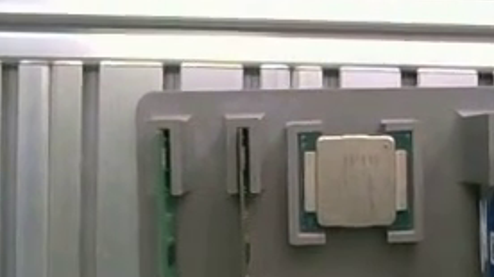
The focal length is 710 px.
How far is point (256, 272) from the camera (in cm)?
34.6
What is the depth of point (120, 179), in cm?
34.9
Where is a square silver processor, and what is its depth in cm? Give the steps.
Location: (355, 174)
Endpoints: (308, 182), (405, 182)
Apparent span = 405 - 308 = 97 px
Actual span ~ 4.6 cm
Distance from the camera = focal length * actual span / apparent span = 710 * 4.6 / 97 = 33.7 cm
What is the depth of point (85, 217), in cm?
35.0
